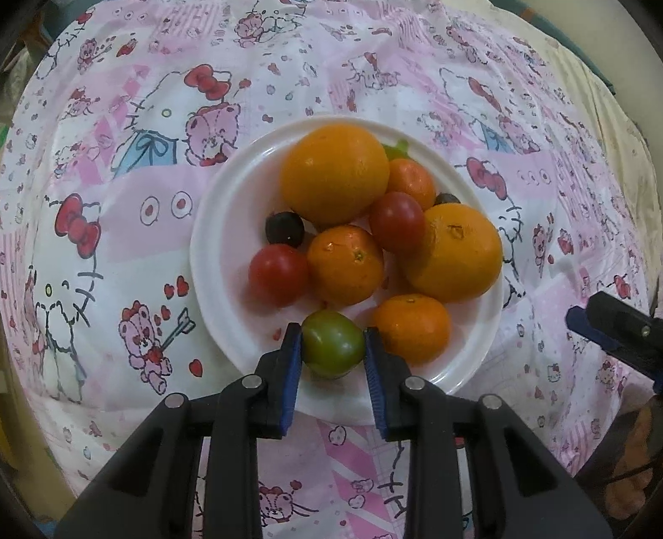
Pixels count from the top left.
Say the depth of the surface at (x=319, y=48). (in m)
It's 0.192 meters away.
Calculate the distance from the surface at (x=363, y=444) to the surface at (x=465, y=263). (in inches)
Somewhere around 4.7 inches.
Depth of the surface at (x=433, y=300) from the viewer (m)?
Maybe 0.130 meters.
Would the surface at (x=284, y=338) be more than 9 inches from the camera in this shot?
No
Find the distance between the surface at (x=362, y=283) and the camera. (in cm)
Close to 12.8 centimeters.
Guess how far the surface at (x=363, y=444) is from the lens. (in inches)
5.1 inches or so.
